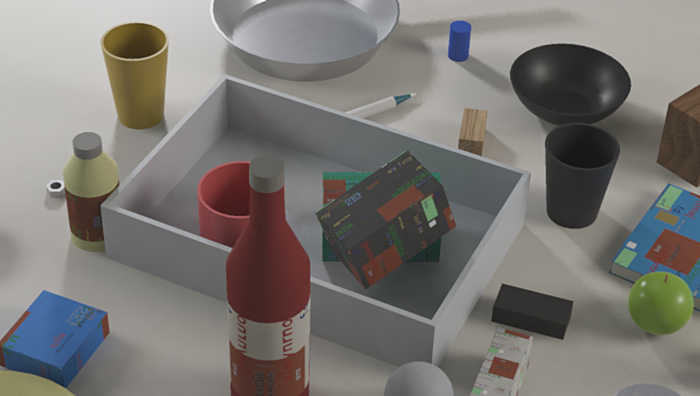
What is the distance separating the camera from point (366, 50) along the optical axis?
73.05 inches

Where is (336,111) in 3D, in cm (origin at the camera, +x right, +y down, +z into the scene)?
(-1.5, -9.7, 171.4)

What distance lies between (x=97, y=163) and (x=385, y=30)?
1.641ft

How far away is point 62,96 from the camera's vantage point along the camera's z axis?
1.845 m

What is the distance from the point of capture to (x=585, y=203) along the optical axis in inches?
65.20

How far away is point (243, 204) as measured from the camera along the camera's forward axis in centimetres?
165.7

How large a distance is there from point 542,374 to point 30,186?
61.7cm

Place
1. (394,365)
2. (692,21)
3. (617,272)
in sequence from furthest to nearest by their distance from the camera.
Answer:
(692,21), (617,272), (394,365)

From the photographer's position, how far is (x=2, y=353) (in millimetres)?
1496

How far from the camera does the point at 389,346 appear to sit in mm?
1512

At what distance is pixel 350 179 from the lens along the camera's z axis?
1619mm

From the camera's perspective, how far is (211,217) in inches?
61.62

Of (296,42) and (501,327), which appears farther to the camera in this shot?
(296,42)

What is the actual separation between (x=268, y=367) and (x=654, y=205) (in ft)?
1.738

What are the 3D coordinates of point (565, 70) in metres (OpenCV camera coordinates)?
(0.266, -0.158, 1.882)

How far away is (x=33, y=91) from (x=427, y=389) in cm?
70.0

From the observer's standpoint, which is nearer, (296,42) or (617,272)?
(617,272)
